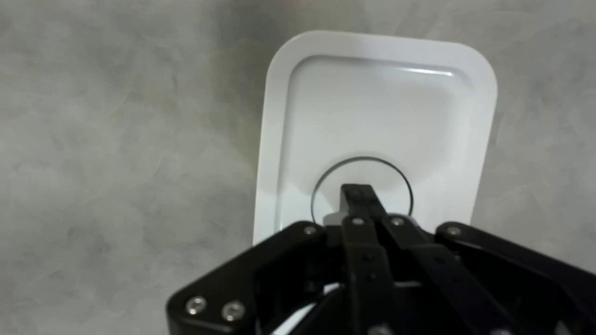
1. Estimate depth: the spot at pixel [551, 244]. Answer in inches. Answer in JSON.
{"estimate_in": 13}
2. Depth estimate for the spot at pixel [38, 83], please. Answer in inches. Answer in JSON.
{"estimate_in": 13}
3. Report the point-to-point distance between the spot at pixel [551, 244] and the spot at pixel [38, 83]. Answer in inches. Answer in JSON.
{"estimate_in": 20}
